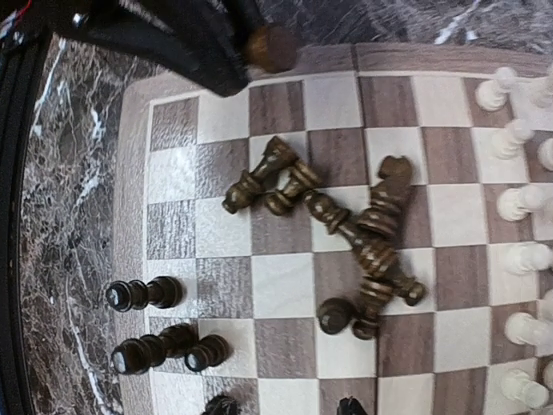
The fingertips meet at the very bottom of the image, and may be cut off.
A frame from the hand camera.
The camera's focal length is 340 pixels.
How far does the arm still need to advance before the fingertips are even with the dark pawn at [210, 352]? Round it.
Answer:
5 cm
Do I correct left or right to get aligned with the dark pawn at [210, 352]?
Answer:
left
